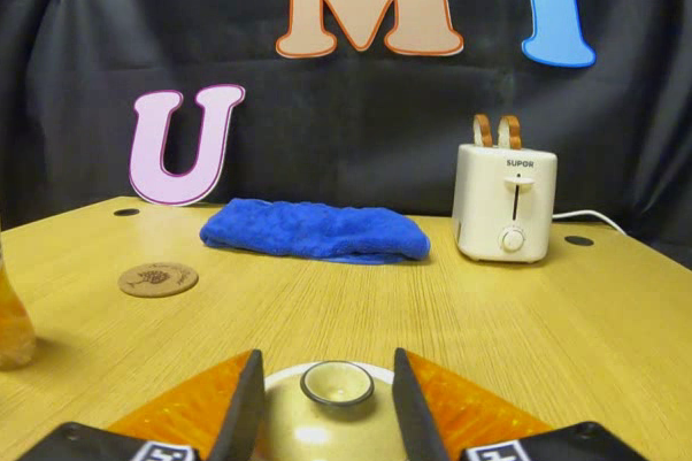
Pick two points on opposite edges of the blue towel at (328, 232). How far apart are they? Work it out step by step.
Actual size ~ 32.7 cm
Edges: (206, 223), (428, 240)
Size in the image = sqrt((428 - 206)**2 + (240 - 223)**2) = 223 px
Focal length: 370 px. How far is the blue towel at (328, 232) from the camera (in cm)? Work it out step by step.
Depth = focal length * actual size / size in the image = 370 * 32.7 / 223 = 54.3 cm
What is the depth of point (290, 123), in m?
0.748
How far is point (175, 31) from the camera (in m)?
0.737
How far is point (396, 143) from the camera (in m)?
0.721
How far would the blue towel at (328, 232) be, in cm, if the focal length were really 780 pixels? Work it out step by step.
Depth = focal length * actual size / size in the image = 780 * 32.7 / 223 = 114.4 cm
